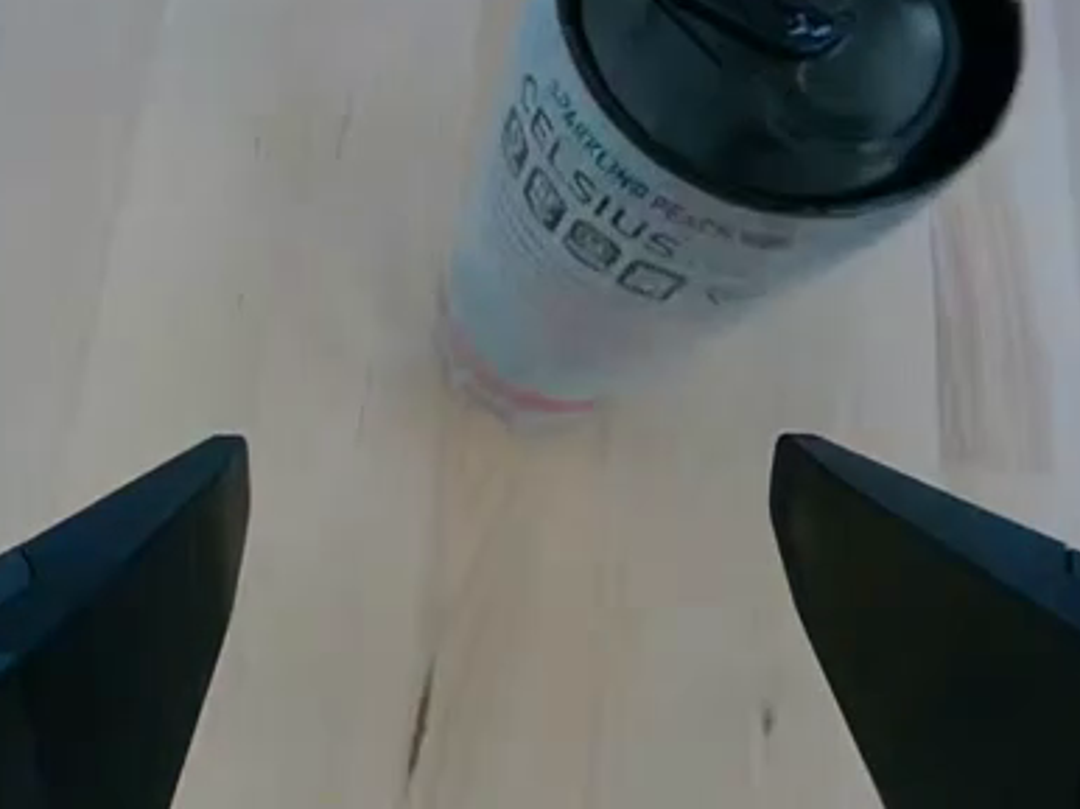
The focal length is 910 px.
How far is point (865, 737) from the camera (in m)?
0.086
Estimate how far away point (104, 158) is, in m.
0.256
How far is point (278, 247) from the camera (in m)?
0.254
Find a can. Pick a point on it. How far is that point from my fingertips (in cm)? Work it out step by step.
Where the fingertips would meet: pixel (500, 473), depth ≈ 11.0 cm
Can: pixel (759, 85), depth ≈ 10.9 cm
Forward = object depth − fingertip depth = 10.9 − 11.0 = -0.1 cm
Right of the fingertips ≈ 3.2 cm
Down from the fingertips ≈ -4.7 cm
Total distance = √(forward² + right² + down²) = √((-0.1)² + 3.2² + (-4.7)²) = 5.7 cm
